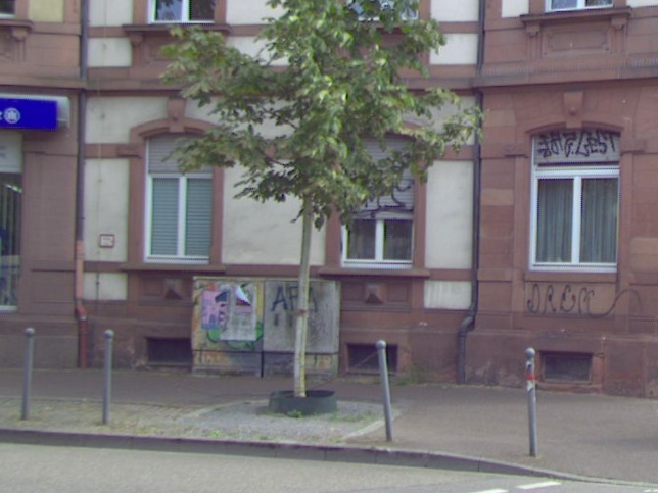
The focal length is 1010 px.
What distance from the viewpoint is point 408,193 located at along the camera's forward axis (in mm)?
16127

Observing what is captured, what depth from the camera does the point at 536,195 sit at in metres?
15.3

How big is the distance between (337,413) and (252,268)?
5255 millimetres

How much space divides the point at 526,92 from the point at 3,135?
8569mm

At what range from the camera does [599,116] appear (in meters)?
14.6

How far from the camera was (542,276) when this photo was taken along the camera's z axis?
48.9 feet

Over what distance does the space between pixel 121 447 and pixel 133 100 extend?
834 centimetres

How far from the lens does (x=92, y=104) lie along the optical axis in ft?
57.0

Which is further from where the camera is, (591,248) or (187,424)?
(591,248)

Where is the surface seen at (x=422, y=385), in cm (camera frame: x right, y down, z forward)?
(138, 197, 1477)

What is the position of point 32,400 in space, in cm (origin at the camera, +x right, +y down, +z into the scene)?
(-359, 183, 1287)

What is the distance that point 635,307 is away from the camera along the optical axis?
14.2 metres

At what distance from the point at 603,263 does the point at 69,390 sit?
7643mm

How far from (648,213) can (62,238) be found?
9358mm

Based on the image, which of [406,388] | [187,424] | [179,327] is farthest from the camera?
[179,327]

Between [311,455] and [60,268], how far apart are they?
8.63 m

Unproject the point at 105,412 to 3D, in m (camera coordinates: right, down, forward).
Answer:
(-2.48, 1.81, 11.70)

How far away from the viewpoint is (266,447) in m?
9.89

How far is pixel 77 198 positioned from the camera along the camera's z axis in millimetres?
17238

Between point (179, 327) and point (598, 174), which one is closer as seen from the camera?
point (598, 174)

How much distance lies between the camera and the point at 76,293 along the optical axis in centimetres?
1713

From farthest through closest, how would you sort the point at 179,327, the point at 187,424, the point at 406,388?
1. the point at 179,327
2. the point at 406,388
3. the point at 187,424
